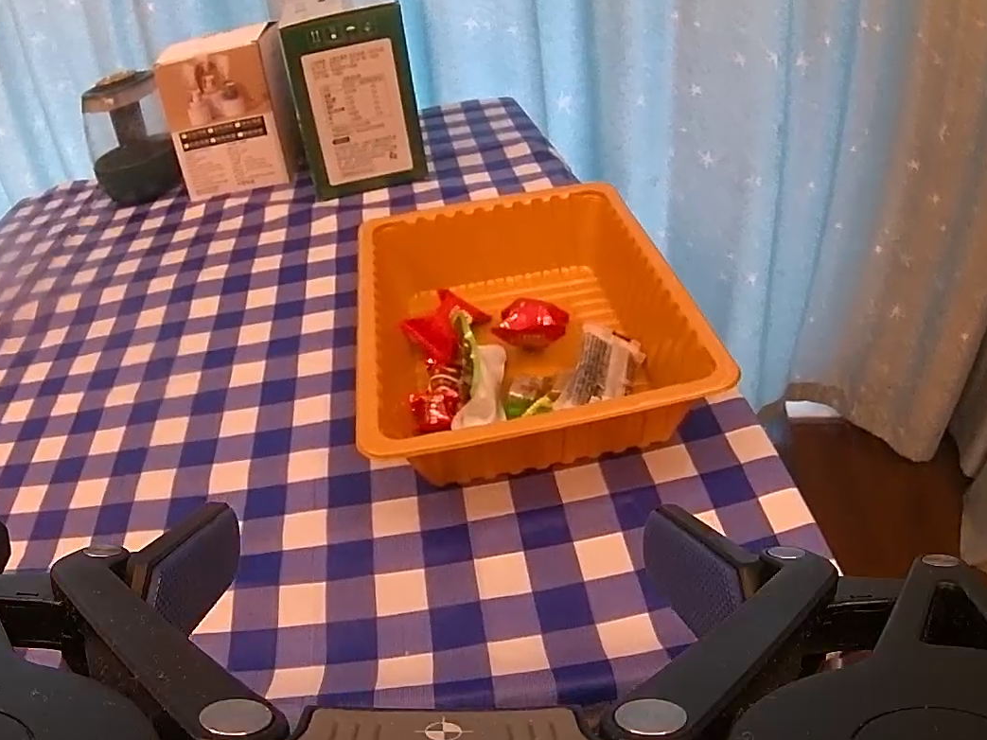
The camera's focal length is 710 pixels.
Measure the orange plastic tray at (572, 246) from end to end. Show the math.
Actual span ~ 21.6 cm
Edge pixels: (358, 361), (695, 304)
Span in pixels = sqrt((695 - 358)**2 + (361 - 304)**2) = 342 px
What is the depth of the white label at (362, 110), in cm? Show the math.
Actual span ~ 9.7 cm
Edge pixels: (313, 121), (402, 103)
Span in pixels = sqrt((402 - 313)**2 + (121 - 103)**2) = 91 px
Distance from the camera = focal length * actual span / span in pixels = 710 * 9.7 / 91 = 75.7 cm
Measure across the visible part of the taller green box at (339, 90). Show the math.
Actual span ~ 12.8 cm
Edge pixels: (292, 100), (411, 76)
Span in pixels = sqrt((411 - 292)**2 + (100 - 76)**2) = 121 px
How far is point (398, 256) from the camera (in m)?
0.585
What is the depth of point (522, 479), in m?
0.425
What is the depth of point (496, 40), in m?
0.951
